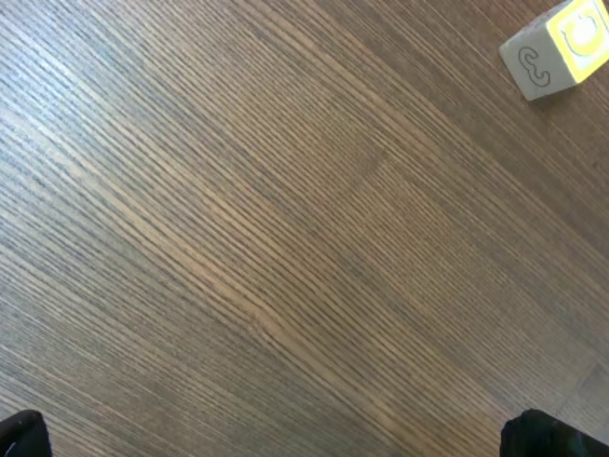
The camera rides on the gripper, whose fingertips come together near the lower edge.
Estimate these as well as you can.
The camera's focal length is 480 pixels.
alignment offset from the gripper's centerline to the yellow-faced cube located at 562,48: Right 11.8 cm and up 6.7 cm.
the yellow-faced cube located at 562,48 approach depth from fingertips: 15.2 cm.
